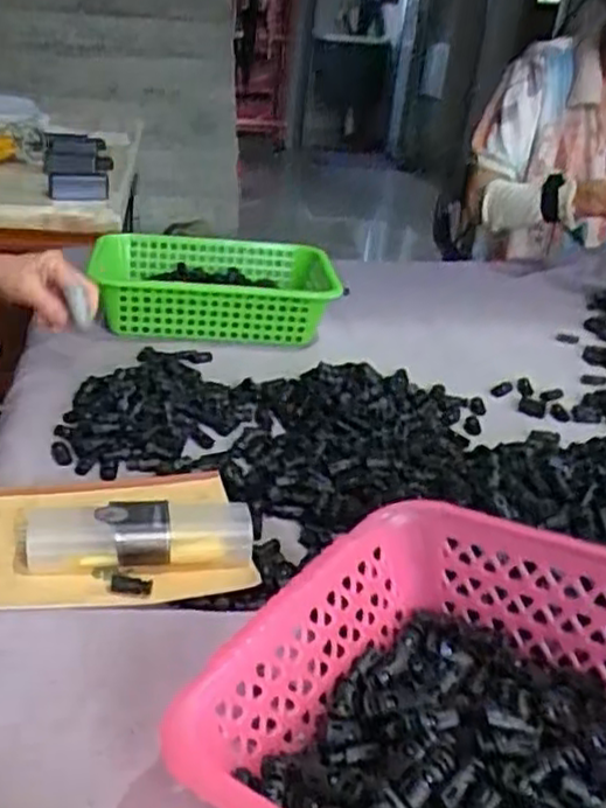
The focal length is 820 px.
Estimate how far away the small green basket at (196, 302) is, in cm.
106.7
